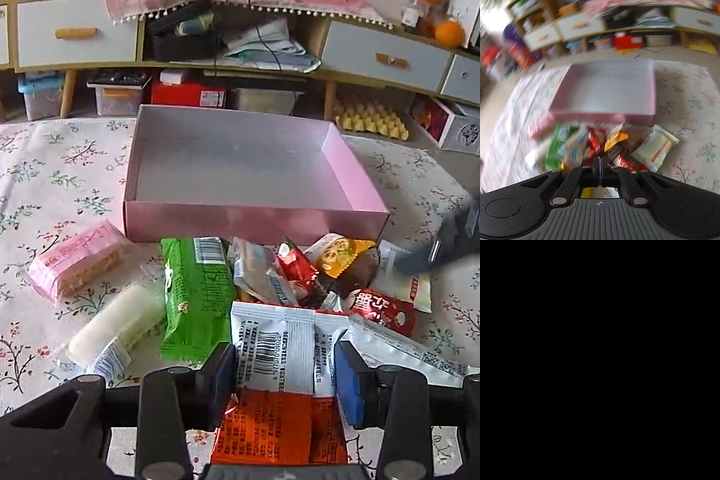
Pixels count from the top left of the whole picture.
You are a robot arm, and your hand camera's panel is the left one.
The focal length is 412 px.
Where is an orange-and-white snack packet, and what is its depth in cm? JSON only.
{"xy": [282, 351], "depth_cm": 14.5}
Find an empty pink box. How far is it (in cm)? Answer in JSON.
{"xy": [254, 220], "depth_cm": 36.6}
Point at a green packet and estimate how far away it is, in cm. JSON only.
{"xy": [195, 294], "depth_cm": 27.0}
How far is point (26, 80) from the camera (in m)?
0.993
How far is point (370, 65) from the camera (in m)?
1.211
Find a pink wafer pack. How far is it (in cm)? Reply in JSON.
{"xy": [77, 257], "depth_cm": 29.3}
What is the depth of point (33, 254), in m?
0.317
